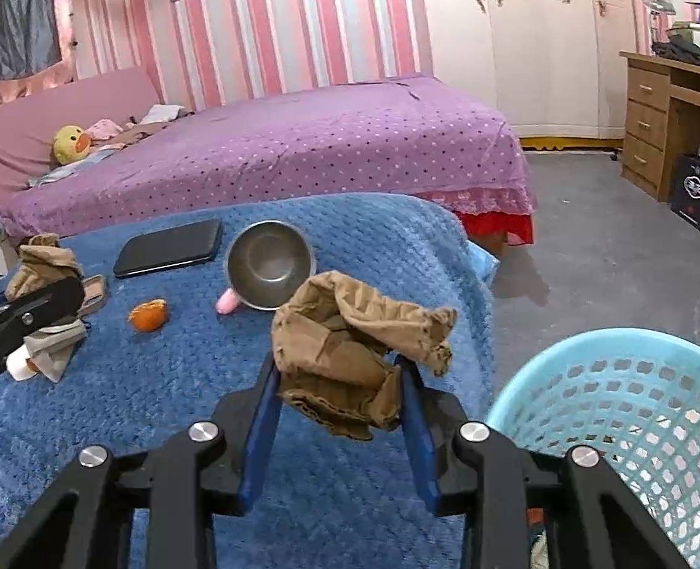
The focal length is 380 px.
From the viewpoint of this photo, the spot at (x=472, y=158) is 37.0 in away.
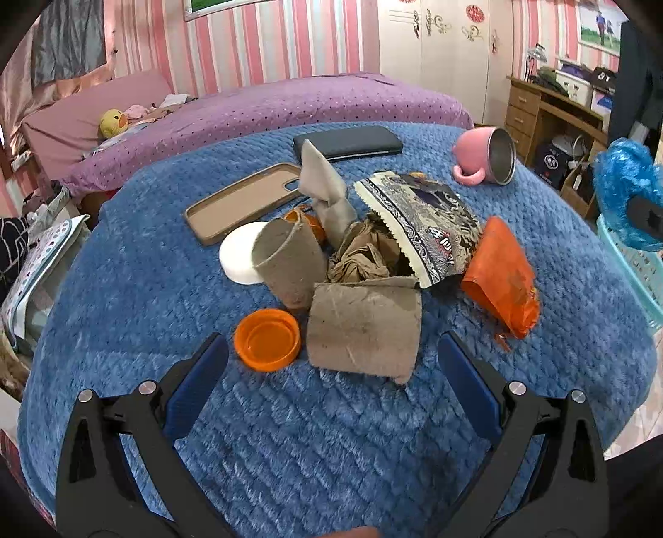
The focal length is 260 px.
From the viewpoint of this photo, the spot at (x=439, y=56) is 63.4 in away.
